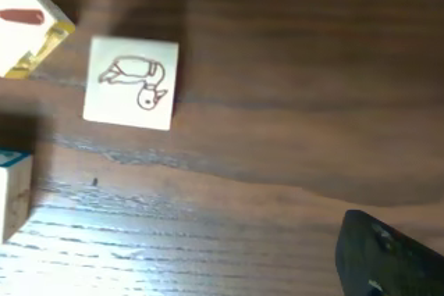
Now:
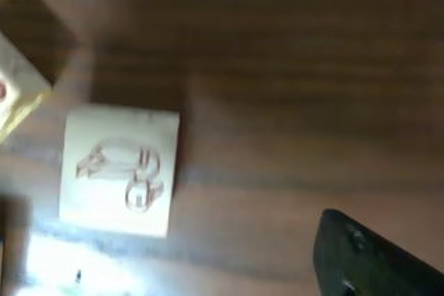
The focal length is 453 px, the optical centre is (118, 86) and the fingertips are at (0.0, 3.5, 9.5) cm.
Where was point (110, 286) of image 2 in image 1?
[122, 188]
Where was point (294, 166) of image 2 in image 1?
[274, 88]
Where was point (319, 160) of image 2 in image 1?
[293, 83]
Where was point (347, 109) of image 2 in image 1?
[317, 41]
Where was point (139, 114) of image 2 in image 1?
[148, 40]
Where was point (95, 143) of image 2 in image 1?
[113, 59]
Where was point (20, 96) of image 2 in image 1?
[54, 23]
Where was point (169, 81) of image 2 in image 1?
[171, 19]
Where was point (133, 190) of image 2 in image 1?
[144, 92]
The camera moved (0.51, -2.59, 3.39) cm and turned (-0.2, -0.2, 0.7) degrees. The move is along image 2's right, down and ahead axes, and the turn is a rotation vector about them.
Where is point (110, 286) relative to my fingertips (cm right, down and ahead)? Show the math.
Same point in image 1: (122, 188)
Lens distortion: small
Corrected for the turn = (122, 188) rotated by (0.2, 0.2, -0.7) degrees = (125, 186)
Parallax in y = 186 - 286 = -100 px
Pixels from centre = 186 - 86 = 100 px
Depth = (focal length * move down - pixels from centre * move ahead) / parallax = (453 * (-2.59) - 100 * 3.39) / (-100) = (-1173.27 - 339) / (-100) = -1512.27 / (-100) = 15.1 cm
Right of the camera = (x - centre x) * depth / focal length = (110 - 118) * 15.1 / 453 = -0.3 cm
Down from the camera = (y - centre y) * depth / focal length = (286 - 86) * 15.1 / 453 = 6.7 cm
Offset = (right, down, depth) - fingertips = (-0.3, 6.7, 15.1) - (0.0, 3.5, 9.5) = (-0.3, 3.2, 5.6) cm
Is that point where the fingertips would close? no
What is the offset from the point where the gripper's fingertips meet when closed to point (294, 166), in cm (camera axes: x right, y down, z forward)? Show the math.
Same point in image 1: (274, 88)
Lens distortion: small
Corrected for the turn = (274, 88) rotated by (0.2, 0.2, -0.7) degrees = (276, 85)
Parallax in y = 85 - 166 = -81 px
Pixels from centre = 85 - 86 = -1 px
Depth = (focal length * move down - pixels from centre * move ahead) / parallax = (453 * (-2.59) - (-1) * 3.39) / (-81) = (-1173.27 - (-3.39)) / (-81) = -1169.88 / (-81) = 14.4 cm
Right of the camera = (x - centre x) * depth / focal length = (294 - 118) * 14.4 / 453 = 5.6 cm
Down from the camera = (y - centre y) * depth / focal length = (166 - 86) * 14.4 / 453 = 2.5 cm
Offset = (right, down, depth) - fingertips = (5.6, 2.5, 14.4) - (0.0, 3.5, 9.5) = (5.6, -1.0, 4.9) cm
Is that point where the fingertips would close? no
